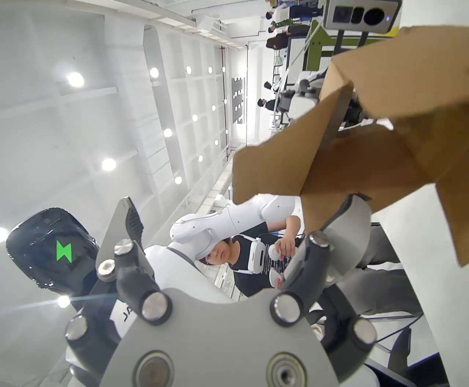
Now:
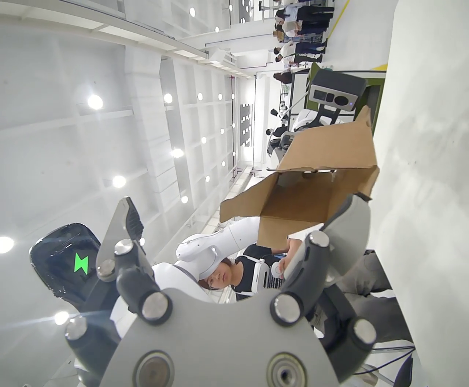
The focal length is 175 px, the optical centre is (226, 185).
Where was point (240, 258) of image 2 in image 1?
[237, 237]
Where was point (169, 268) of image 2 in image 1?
[163, 251]
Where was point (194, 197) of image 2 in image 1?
[188, 177]
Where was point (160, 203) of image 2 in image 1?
[154, 185]
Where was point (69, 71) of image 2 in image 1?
[45, 46]
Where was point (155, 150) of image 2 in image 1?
[144, 130]
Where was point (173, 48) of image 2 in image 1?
[157, 15]
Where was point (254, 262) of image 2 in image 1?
[250, 241]
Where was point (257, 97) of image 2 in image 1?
[250, 69]
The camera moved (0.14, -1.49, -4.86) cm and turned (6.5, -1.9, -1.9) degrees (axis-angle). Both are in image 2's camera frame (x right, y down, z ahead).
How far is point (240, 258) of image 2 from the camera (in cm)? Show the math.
Same point in image 1: (237, 237)
Lens distortion: small
Without the rotation = (237, 237) rotated by (-6.5, 1.9, 1.9) degrees = (241, 260)
Disparity in y = 260 − 258 = 2 px, too small to triangulate
Depth by eye ≈ 93.1 cm
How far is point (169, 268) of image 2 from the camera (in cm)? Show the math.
Same point in image 1: (163, 251)
Lens distortion: small
Without the rotation = (163, 251) rotated by (-6.5, 1.9, 1.9) degrees = (164, 272)
Disparity in x = 164 − 169 = -5 px, too small to triangulate
Depth by eye ≈ 47.5 cm
